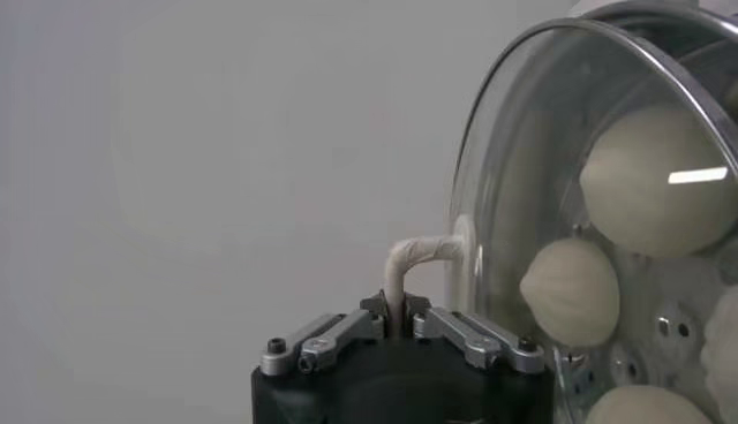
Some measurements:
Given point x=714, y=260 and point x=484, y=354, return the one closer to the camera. Point x=484, y=354
